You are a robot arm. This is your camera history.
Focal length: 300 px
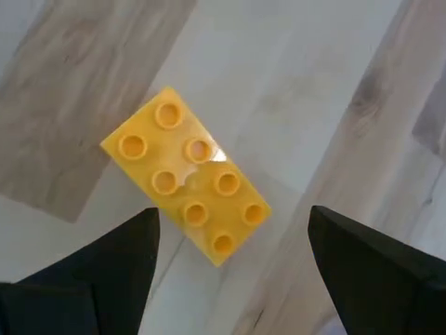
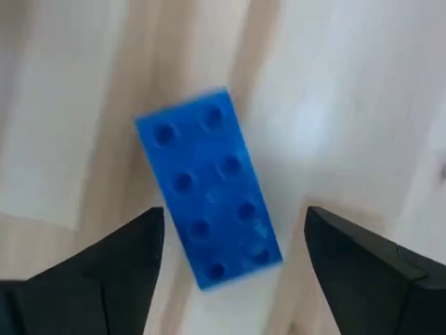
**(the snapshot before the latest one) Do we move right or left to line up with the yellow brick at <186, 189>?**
For the yellow brick at <186, 189>, it's left.

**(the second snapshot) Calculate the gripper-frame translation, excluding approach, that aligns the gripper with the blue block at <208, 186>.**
Slide 0.4 inches to the left and 0.7 inches up.

